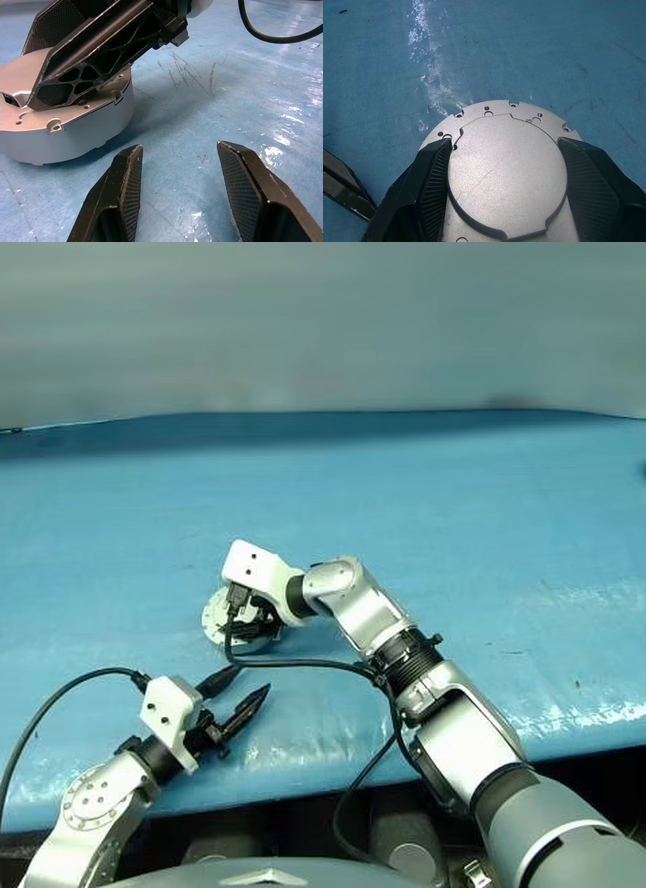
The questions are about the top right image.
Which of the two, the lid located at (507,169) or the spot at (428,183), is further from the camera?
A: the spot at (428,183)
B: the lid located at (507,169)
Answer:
B
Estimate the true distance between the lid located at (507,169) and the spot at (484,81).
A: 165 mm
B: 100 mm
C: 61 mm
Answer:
B
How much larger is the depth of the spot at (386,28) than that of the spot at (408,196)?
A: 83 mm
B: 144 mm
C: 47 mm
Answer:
B
